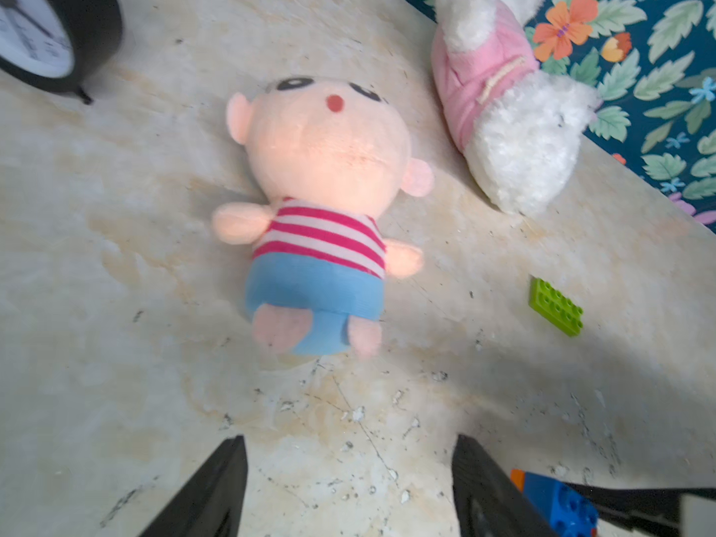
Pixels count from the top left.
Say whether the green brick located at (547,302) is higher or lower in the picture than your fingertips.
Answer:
Higher
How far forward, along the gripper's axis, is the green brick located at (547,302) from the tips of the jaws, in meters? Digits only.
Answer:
0.220
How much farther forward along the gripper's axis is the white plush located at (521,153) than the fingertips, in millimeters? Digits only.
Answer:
233
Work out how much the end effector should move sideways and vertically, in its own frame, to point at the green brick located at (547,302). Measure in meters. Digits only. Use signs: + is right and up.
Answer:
(+0.195, -0.093)
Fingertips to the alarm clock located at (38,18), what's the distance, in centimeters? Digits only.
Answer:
25.8
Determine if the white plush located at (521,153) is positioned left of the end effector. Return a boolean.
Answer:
False
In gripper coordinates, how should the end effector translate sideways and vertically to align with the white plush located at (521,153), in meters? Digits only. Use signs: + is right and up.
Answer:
(+0.144, +0.040)
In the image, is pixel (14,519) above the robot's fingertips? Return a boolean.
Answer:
False
